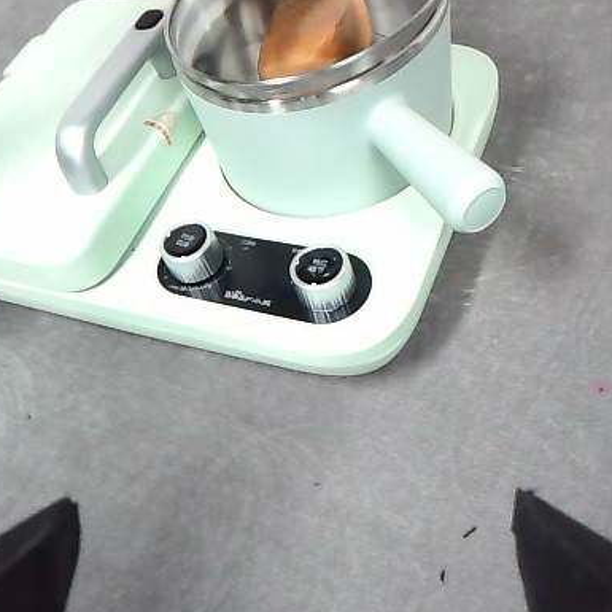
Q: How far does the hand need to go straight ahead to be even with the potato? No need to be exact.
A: 32 cm
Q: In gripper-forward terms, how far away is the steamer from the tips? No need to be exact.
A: 28 cm
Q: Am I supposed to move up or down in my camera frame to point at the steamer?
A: Up
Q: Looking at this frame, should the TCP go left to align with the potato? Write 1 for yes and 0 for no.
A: 0
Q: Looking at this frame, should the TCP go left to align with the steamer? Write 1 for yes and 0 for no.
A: 0
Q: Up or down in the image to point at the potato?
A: Up
